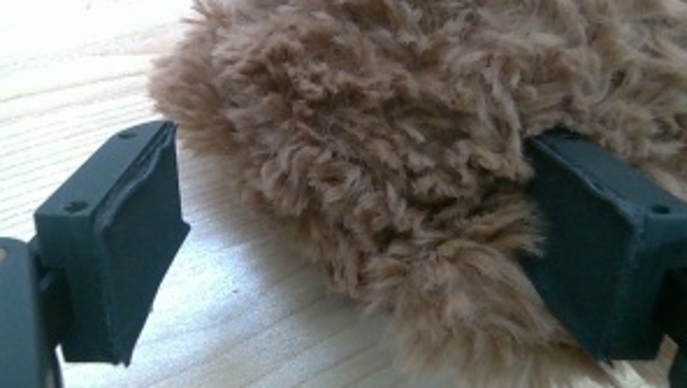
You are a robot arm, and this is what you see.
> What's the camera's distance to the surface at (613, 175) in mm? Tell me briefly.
86 mm from the camera.
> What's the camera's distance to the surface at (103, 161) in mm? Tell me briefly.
85 mm from the camera.
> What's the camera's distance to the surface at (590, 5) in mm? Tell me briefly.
96 mm from the camera.
